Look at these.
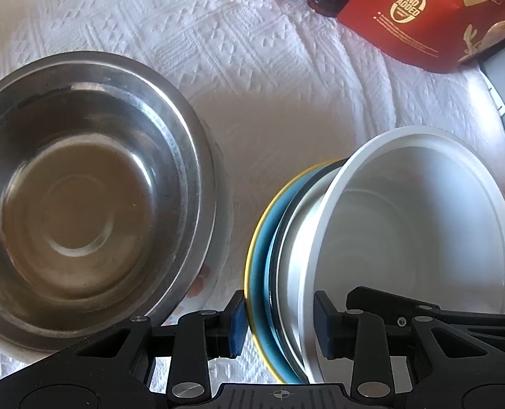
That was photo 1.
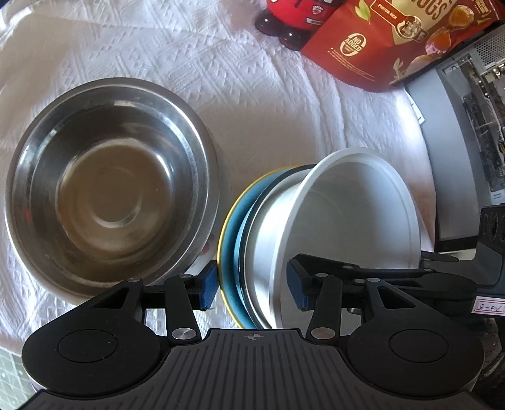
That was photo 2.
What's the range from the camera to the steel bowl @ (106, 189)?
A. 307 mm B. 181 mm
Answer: B
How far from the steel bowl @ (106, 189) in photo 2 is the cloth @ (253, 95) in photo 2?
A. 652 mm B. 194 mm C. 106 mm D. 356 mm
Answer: B
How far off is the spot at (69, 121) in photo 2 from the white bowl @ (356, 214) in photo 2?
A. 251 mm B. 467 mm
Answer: A
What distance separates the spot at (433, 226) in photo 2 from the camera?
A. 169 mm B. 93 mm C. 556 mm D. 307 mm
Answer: D
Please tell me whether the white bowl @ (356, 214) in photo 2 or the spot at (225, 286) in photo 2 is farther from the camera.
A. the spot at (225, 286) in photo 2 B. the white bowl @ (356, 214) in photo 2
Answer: B
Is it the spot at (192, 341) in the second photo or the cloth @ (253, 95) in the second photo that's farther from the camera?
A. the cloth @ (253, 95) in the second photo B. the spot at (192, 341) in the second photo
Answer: A
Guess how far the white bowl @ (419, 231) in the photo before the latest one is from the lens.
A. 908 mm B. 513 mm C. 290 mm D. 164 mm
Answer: D
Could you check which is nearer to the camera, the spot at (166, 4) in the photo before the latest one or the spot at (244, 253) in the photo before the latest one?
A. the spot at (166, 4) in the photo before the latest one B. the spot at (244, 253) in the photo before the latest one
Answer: B
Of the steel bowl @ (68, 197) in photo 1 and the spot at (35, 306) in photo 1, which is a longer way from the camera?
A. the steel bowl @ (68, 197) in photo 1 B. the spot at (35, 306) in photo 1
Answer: A
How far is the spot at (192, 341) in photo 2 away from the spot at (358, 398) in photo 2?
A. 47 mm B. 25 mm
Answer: A
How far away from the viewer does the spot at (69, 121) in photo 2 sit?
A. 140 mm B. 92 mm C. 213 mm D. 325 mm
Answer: A
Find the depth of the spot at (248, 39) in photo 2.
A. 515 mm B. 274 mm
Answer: B
